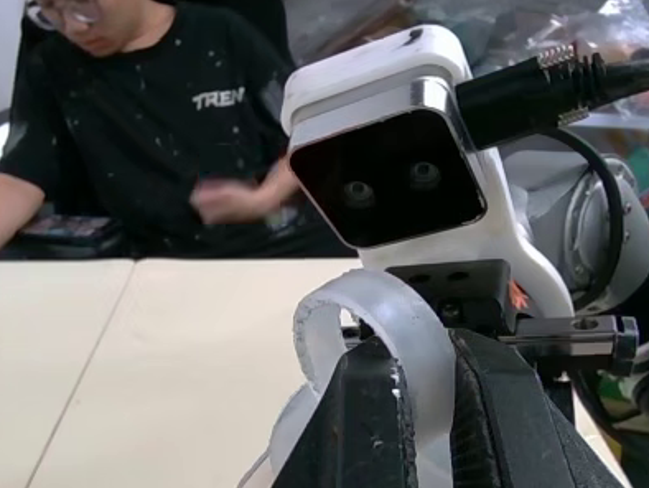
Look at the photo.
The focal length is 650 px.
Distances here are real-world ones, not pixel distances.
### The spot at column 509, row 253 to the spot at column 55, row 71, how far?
1048mm

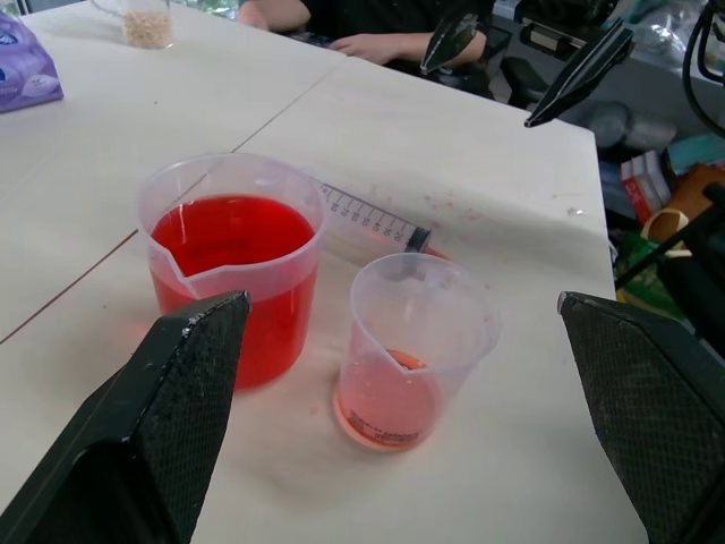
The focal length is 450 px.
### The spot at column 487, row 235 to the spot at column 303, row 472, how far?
270mm

